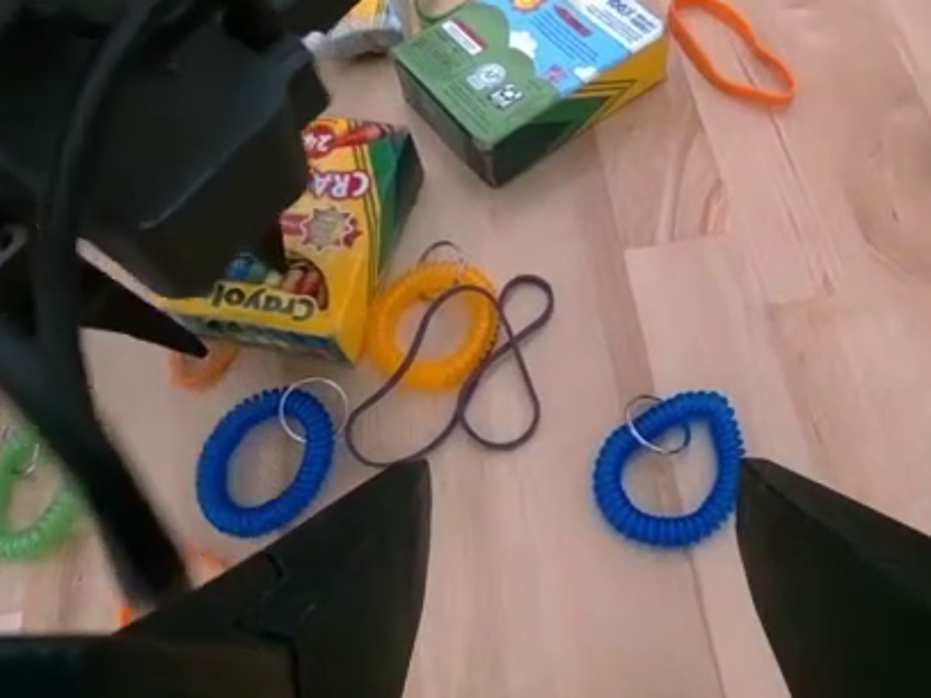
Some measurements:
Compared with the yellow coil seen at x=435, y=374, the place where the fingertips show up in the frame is lower.
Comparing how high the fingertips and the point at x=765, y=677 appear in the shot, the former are higher.
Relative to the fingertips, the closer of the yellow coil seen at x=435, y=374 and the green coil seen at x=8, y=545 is the yellow coil.
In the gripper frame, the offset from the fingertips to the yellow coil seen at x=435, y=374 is 4.2 cm left, 4.1 cm down and 16.1 cm forward.
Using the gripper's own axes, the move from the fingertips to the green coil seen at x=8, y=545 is 19.4 cm left, 9.4 cm down and 12.8 cm forward.
